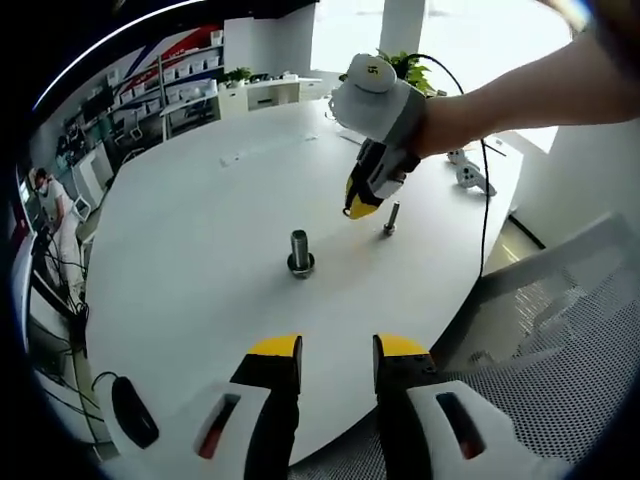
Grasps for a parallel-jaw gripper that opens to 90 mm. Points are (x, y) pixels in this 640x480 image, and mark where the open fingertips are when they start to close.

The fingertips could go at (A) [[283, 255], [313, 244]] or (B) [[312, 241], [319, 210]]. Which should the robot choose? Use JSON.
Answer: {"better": "A", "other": "misses"}

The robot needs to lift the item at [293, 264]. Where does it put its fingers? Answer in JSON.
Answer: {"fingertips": [[282, 241], [321, 263]]}

